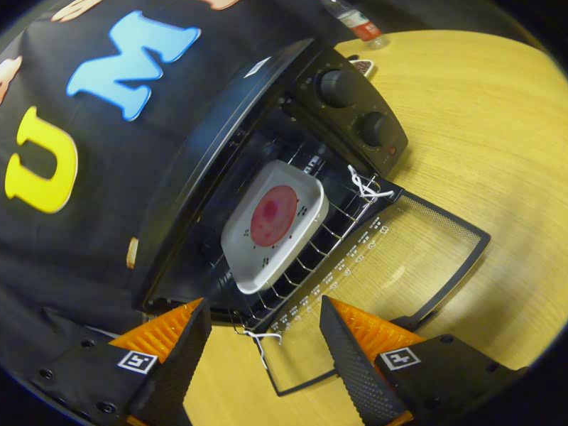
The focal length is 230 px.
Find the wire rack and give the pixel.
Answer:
(319,246)

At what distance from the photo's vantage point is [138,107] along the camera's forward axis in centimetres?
42.9

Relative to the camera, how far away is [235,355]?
25.7 centimetres

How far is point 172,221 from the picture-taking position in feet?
0.49

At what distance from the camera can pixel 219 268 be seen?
0.934 ft

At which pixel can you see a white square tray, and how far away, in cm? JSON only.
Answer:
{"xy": [275, 226], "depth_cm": 23.1}

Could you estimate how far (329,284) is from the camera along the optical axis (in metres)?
0.23

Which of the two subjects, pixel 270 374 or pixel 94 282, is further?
pixel 94 282

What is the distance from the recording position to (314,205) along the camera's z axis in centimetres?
20.1

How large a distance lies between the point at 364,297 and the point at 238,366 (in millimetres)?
209

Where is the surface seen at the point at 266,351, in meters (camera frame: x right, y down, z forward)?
(-0.018, 0.196, 0.230)

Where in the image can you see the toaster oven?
(233,162)

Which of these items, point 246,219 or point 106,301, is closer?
point 246,219

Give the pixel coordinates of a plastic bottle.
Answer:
(351, 17)

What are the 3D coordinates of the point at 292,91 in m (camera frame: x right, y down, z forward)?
(0.007, -0.099, 0.142)

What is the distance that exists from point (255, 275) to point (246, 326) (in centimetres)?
7.1

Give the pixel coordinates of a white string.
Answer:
[258,336]

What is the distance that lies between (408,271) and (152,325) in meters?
0.20

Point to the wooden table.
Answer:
[503, 162]

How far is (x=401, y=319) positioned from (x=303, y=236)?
11.8cm

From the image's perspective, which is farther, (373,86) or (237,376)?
(237,376)

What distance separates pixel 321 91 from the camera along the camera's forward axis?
148 mm

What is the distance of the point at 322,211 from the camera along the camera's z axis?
198 mm
